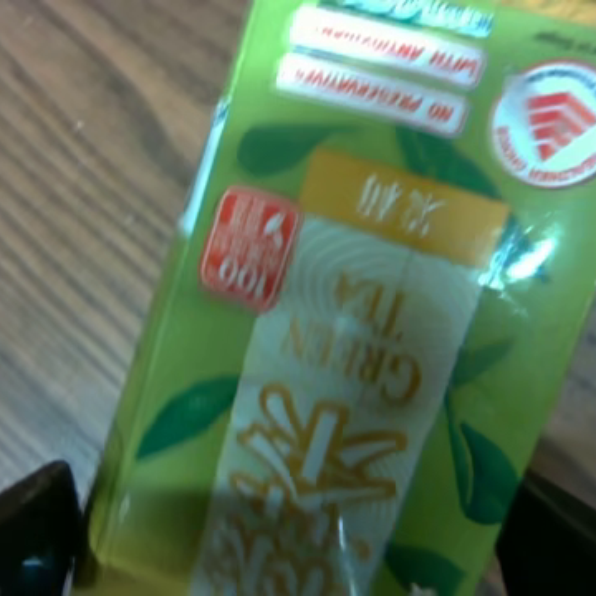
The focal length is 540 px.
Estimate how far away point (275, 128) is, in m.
0.069
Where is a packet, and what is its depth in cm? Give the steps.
Pixel: (439, 129)
Edges: (178, 238), (566, 366)
Size in pixels = √((566 − 178)² + (366 − 238)²) = 409 px
Real size ≈ 5.3 cm
Distance = focal length × real size / size in pixels = 540 × 5.3 / 409 = 7.0 cm
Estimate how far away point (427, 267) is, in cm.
6.7
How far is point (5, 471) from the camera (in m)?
0.127
